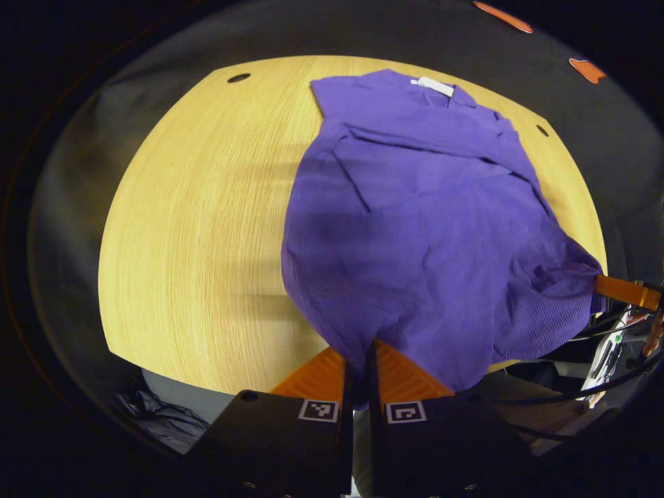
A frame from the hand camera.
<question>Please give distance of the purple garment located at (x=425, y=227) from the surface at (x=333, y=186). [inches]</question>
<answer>~4.9 in.</answer>
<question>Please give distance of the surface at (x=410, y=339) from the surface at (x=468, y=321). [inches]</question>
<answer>~3.4 in.</answer>
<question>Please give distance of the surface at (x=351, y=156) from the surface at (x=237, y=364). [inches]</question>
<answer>~12.5 in.</answer>
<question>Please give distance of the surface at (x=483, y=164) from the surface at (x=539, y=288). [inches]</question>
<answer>~9.3 in.</answer>
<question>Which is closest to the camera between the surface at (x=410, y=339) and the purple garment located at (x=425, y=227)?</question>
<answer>The surface at (x=410, y=339).</answer>
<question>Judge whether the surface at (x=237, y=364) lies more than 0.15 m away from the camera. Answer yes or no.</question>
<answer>Yes.</answer>
